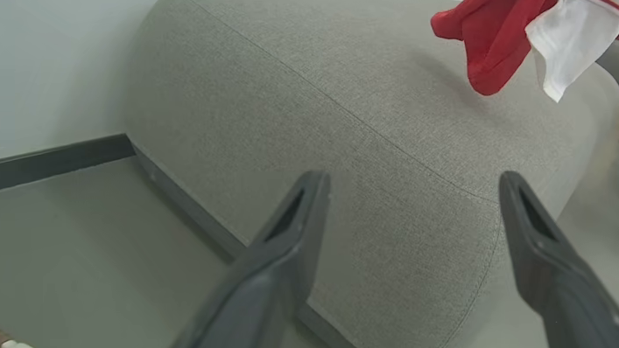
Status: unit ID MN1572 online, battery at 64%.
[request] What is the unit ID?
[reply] The unit ID is MN1572.
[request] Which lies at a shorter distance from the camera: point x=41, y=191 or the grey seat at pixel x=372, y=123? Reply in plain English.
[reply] Between point x=41, y=191 and the grey seat at pixel x=372, y=123, the one that comes first in depth is the grey seat at pixel x=372, y=123.
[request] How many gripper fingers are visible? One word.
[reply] Two
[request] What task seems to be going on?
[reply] Picking up cloth items
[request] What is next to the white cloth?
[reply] A red cloth
